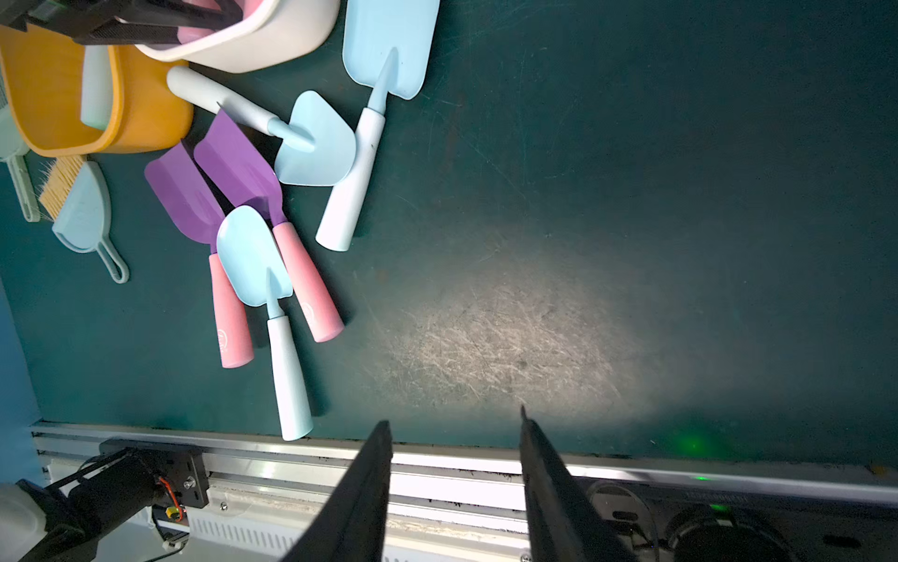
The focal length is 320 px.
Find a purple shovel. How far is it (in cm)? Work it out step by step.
Pixel: (173, 176)
Edge pixels: (166, 152), (251, 358)
Apparent size = sqrt((251 - 166)^2 + (358 - 152)^2) = 223 px
Physical size: about 20.3 cm
Depth = focal length * physical size / apparent size = 320 * 20.3 / 223 = 29.1 cm
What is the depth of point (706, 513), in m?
0.206
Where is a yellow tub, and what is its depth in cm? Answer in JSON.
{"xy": [141, 133], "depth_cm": 27.7}
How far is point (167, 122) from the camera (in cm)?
28.8
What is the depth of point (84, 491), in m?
0.341
